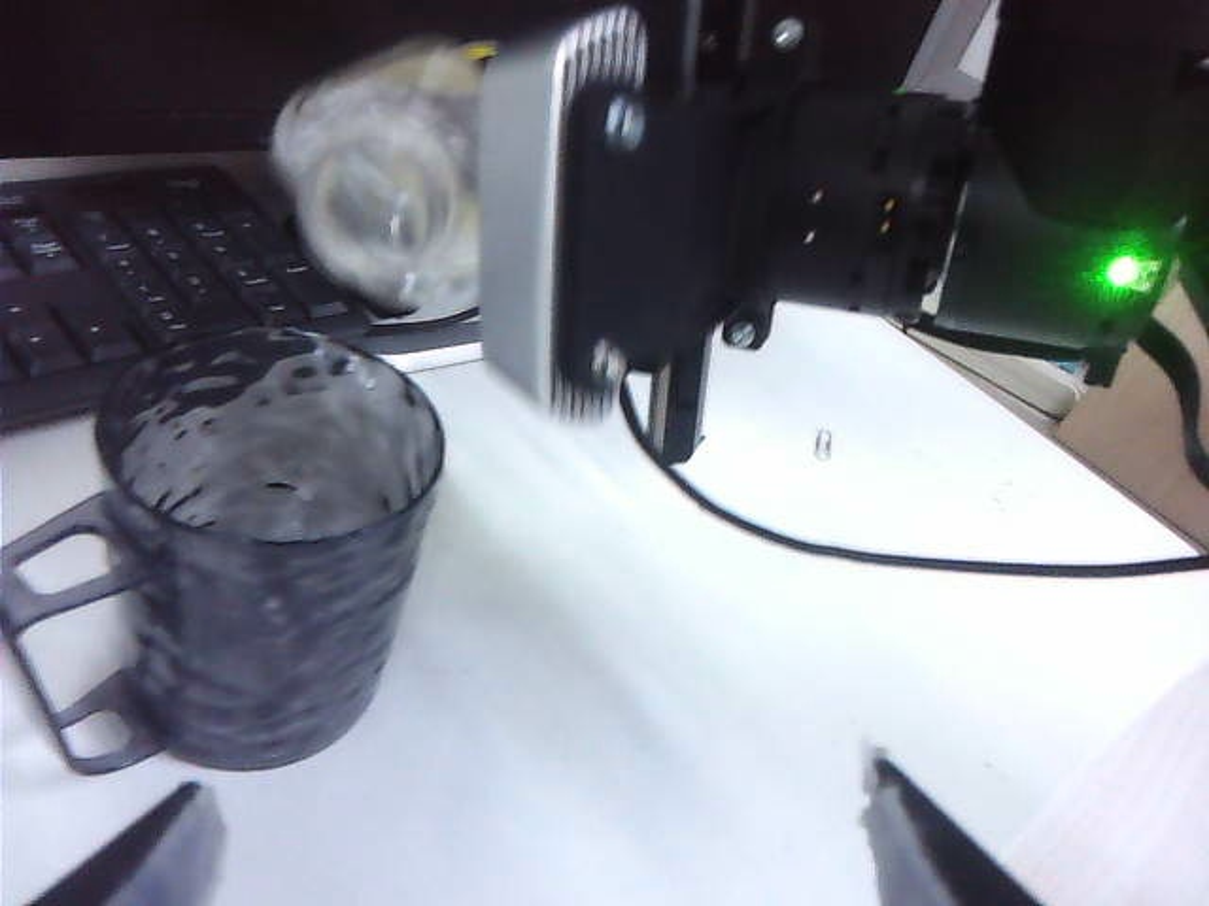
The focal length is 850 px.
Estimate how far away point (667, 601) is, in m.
0.329
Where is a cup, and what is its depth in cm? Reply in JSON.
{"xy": [267, 548], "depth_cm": 17.8}
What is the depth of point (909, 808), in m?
0.085
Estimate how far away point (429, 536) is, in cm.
31.6
